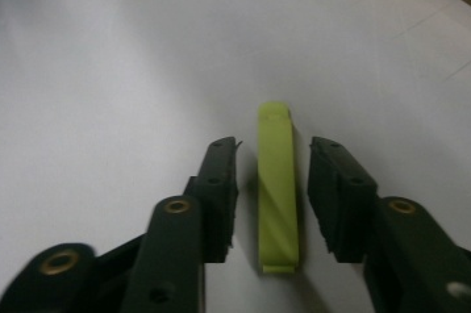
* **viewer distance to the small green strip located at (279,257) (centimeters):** 9
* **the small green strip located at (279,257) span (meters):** 0.07
